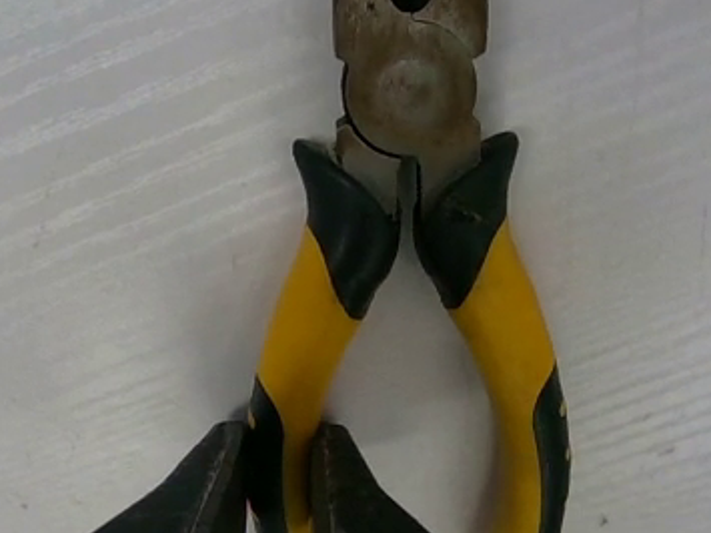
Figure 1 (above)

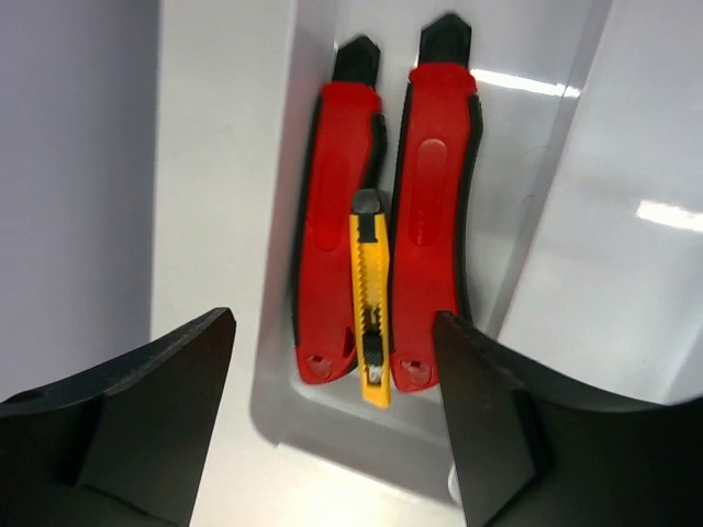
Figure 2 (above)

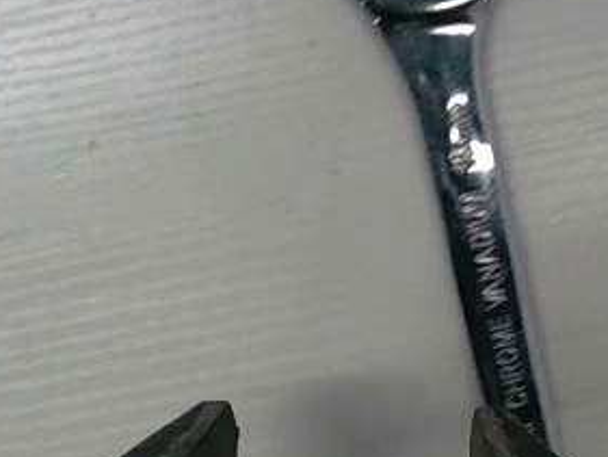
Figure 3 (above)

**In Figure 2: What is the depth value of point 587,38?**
It's 6.1 in away.

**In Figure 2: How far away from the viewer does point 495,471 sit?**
3.5 in.

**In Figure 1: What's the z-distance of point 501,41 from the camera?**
Looks like 4.8 in.

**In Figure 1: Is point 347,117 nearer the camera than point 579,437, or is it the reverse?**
Point 347,117 sits closer.

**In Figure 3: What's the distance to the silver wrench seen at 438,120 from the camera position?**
The camera is 6.7 in from the silver wrench seen at 438,120.

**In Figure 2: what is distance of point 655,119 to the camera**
That's 6.1 in.

